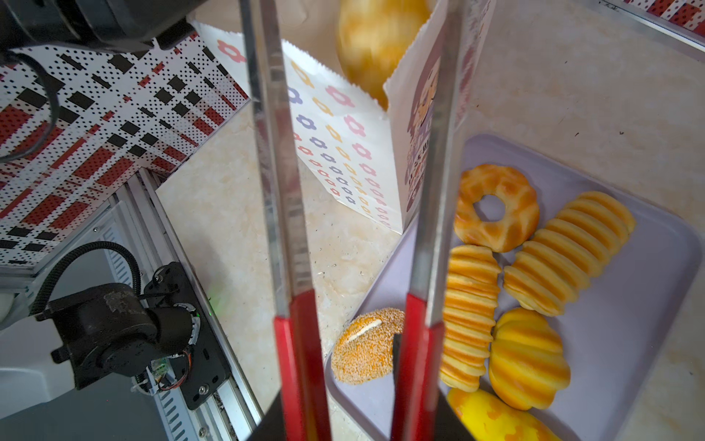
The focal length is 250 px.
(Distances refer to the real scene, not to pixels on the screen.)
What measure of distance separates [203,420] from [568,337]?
469 millimetres

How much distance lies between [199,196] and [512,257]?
0.50 m

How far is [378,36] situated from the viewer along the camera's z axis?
0.520 ft

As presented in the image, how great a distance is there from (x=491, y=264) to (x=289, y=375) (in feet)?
0.92

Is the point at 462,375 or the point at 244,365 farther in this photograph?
the point at 244,365

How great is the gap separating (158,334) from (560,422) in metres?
0.47

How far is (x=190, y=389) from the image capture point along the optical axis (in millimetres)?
344

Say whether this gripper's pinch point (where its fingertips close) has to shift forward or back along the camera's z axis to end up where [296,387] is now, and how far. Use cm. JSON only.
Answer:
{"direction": "back", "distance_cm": 4.1}

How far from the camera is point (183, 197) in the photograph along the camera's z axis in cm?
44.8

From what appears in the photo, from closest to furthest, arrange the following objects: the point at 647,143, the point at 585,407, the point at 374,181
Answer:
the point at 374,181 → the point at 585,407 → the point at 647,143

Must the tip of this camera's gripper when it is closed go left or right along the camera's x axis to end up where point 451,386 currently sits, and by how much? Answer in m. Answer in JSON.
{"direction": "right", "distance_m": 0.101}

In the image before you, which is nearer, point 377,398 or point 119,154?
point 377,398

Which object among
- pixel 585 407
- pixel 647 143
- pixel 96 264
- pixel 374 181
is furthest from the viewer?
pixel 96 264

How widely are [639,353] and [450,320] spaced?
19.3 centimetres

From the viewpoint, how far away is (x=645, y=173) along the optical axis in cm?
29.6

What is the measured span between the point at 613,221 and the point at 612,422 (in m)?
0.19

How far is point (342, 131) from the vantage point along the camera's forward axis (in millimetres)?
153

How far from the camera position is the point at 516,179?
301mm

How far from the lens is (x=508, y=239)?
0.29 m

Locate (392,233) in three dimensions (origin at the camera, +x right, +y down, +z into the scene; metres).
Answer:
(0.049, 0.024, 0.346)

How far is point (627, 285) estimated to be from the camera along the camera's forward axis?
27.1 cm

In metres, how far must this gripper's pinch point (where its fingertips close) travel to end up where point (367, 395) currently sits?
0.26

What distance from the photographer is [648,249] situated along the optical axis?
0.28m

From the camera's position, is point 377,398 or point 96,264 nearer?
point 377,398

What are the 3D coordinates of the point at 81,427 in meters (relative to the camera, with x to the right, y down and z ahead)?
(-0.420, 0.301, 0.375)

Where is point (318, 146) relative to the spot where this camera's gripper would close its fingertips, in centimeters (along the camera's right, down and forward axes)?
(-3.1, -10.3, 10.5)

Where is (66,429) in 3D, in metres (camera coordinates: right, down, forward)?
(-0.448, 0.307, 0.380)
